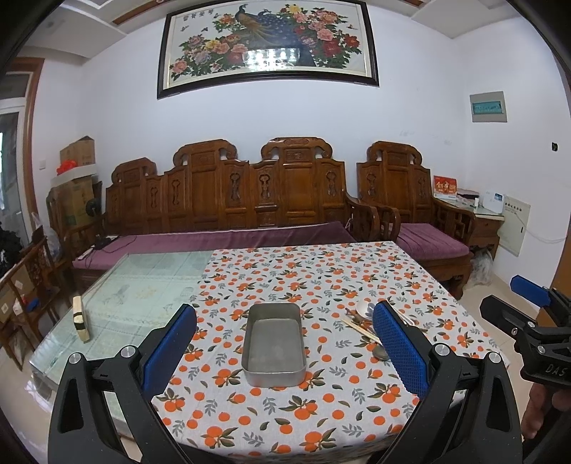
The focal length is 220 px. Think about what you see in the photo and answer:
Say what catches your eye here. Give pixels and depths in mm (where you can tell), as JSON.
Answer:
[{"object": "carved wooden sofa", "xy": [228, 200], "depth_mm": 1556}, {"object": "white spoon", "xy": [364, 308], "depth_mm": 556}, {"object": "chopsticks", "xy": [360, 330], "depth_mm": 479}, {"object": "small wooden block", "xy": [81, 319]}, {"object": "empty rectangular metal tray", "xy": [273, 346], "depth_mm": 458}]

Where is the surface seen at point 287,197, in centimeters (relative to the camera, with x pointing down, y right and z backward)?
(-32.7, 1.7, -156.2)

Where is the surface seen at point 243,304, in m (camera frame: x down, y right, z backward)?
(0.178, -0.120, -0.604)

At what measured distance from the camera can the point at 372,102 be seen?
4.537ft

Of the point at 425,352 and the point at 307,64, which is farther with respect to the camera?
the point at 307,64

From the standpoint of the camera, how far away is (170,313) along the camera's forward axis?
0.565 metres

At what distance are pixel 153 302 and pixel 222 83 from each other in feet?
5.177

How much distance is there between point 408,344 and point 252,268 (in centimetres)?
75.1

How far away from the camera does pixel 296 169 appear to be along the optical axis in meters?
1.536

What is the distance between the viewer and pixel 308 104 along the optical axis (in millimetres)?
1403

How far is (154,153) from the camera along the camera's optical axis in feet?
4.872

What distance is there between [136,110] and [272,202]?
4.948 feet

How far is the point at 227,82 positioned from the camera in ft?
4.288

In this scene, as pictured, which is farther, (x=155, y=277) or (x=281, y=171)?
(x=281, y=171)

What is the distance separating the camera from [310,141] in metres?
1.484

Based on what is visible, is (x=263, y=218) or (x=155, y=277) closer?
(x=155, y=277)

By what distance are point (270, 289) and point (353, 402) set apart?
42.9cm

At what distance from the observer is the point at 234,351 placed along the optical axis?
446mm
